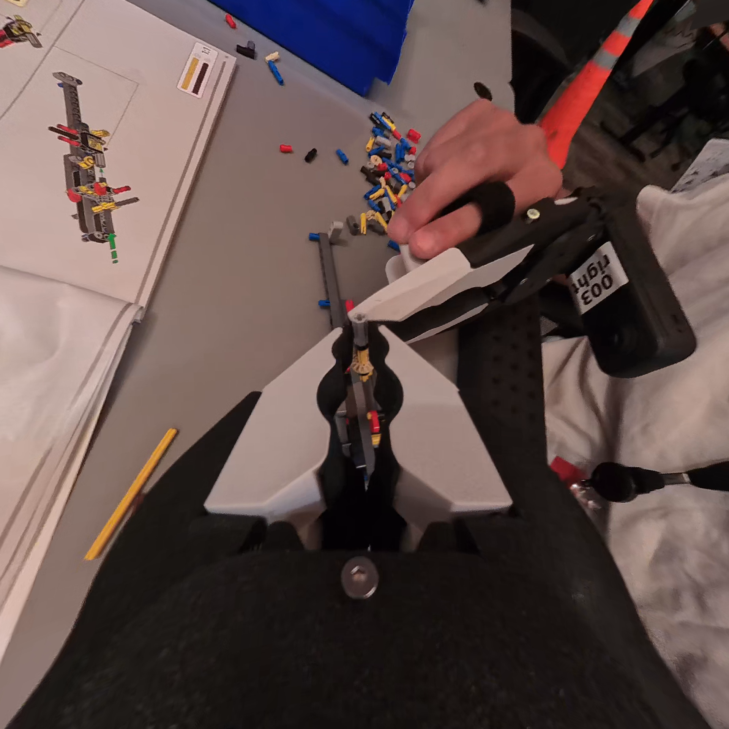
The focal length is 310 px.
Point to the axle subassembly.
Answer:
(363, 365)

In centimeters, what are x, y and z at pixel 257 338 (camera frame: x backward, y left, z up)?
(-22.5, 7.8, 1.9)

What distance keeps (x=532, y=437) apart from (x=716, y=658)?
0.575 ft

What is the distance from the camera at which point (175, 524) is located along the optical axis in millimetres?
61

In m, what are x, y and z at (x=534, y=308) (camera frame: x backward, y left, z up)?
(-0.330, -0.183, 0.061)

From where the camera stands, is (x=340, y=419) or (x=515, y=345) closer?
(x=340, y=419)

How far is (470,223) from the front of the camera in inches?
6.13

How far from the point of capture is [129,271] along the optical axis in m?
0.199

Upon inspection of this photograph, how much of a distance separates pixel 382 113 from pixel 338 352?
0.362 m

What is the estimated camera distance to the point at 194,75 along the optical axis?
0.261 meters

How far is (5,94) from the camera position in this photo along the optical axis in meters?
0.199

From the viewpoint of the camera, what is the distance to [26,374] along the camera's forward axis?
162 millimetres

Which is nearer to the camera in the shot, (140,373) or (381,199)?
(140,373)

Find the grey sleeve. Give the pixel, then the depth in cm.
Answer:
(360,328), 14.9 cm

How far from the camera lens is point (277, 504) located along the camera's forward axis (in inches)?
2.54

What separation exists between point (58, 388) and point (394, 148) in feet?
1.207

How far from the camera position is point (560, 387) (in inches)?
13.51

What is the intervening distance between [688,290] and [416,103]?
14.34 inches

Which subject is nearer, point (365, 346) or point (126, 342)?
point (365, 346)
